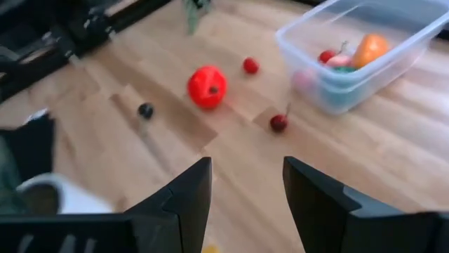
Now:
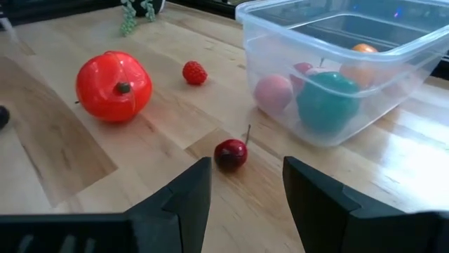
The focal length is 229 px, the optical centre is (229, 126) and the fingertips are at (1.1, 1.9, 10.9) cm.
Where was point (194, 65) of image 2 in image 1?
[251, 61]
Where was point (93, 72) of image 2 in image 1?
[197, 82]
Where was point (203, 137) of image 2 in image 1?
[262, 113]
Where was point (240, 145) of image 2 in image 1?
[283, 118]
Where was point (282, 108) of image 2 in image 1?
[309, 90]
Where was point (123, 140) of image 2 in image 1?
[217, 117]
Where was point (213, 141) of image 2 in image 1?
[268, 115]
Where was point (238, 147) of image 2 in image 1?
[282, 120]
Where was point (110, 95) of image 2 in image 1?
[207, 94]
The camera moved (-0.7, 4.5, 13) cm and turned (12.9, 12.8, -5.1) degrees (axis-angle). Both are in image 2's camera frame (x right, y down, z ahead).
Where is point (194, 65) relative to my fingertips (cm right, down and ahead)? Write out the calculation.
Same point in image 1: (251, 61)
Lens distortion: small
With the camera's turn undone = (251, 61) rotated by (-12.9, -12.8, 5.1) degrees = (203, 114)
Parallax in y = 114 - 65 = 49 px
Pixels from centre = 114 - 126 = -12 px
Depth = (focal length * move down - pixels from centre * move ahead) / parallax = (229 * 4.5 - (-12) * 13) / 49 = (1030.5 - (-156)) / 49 = 1186.5 / 49 = 24.2 cm
Right of the camera = (x - centre x) * depth / focal length = (194 - 229) * 24.2 / 229 = -3.7 cm
Down from the camera = (y - centre y) * depth / focal length = (65 - 126) * 24.2 / 229 = -6.4 cm
From the fingertips = (right, down, depth) - fingertips = (-3.7, -6.4, 24.2) - (1.1, 1.9, 10.9) = (-4.8, -8.3, 13.3) cm
If I closed now, would that point be between the fingertips? no
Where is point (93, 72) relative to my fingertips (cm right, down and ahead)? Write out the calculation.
Same point in image 1: (197, 82)
Lens distortion: small
With the camera's turn undone = (197, 82) rotated by (-12.9, -12.8, 5.1) degrees = (145, 128)
Parallax in y = 128 - 72 = 56 px
Pixels from centre = 128 - 126 = 2 px
Depth = (focal length * move down - pixels from centre * move ahead) / parallax = (229 * 4.5 - 2 * 13) / 56 = (1030.5 - 26) / 56 = 1004.5 / 56 = 17.9 cm
Right of the camera ~ -10.8 cm
Down from the camera ~ -4.3 cm
From the fingertips = (right, down, depth) - fingertips = (-10.8, -4.3, 17.9) - (1.1, 1.9, 10.9) = (-11.9, -6.2, 7.0) cm
If I closed now, would that point be between the fingertips? no
